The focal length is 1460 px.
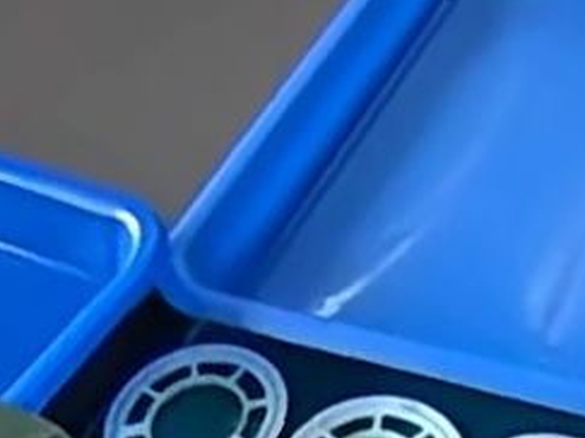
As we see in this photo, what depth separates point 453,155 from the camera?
60.3 cm

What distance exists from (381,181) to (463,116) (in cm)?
4.3

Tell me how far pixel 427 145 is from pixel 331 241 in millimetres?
56

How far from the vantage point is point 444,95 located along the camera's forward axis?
0.598 metres

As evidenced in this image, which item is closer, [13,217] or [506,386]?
[506,386]

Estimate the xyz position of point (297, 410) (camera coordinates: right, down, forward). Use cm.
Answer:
(0.2, 6.0, 46.7)

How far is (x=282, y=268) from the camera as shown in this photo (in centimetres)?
59.6

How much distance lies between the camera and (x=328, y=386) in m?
0.472

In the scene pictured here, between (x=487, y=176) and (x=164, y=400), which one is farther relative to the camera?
(x=487, y=176)

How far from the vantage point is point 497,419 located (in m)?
0.440

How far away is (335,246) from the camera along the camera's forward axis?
598mm

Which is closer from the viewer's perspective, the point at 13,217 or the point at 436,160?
the point at 13,217

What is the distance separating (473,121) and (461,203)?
0.035 meters

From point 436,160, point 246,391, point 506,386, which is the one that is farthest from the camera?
point 436,160

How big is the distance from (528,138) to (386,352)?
198mm

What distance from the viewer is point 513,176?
60.8cm

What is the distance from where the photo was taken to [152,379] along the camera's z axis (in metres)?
0.487

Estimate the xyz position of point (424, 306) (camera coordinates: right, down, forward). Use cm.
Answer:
(5.4, 3.6, 60.2)

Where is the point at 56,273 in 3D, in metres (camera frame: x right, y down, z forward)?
(-0.079, 0.018, 0.506)

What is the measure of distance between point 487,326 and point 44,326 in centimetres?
19.4

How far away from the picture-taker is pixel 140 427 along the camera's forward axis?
47.3cm

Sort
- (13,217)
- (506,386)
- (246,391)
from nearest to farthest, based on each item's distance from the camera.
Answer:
(506,386)
(246,391)
(13,217)

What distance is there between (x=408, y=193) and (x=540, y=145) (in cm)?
6.1
